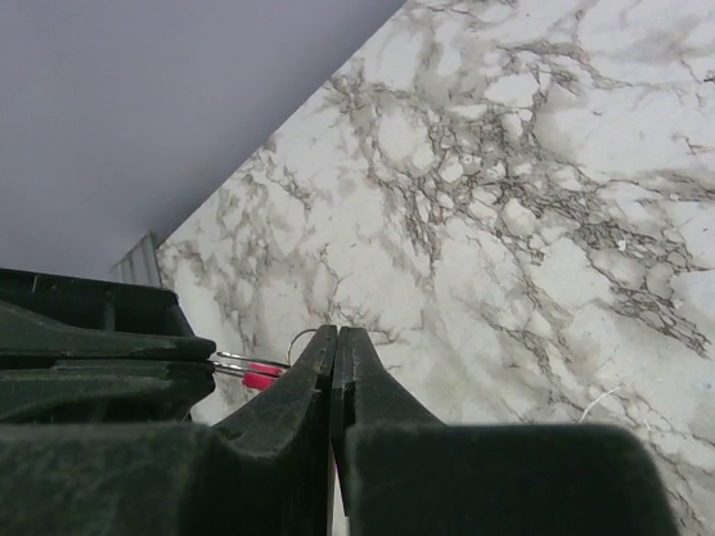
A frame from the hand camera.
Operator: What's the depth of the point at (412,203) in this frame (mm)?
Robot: 480 millimetres
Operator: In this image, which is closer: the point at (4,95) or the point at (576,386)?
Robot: the point at (576,386)
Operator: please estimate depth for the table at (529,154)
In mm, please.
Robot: 429 millimetres
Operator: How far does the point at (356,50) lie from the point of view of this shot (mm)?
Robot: 686 millimetres
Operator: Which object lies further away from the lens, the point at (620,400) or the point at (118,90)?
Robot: the point at (118,90)
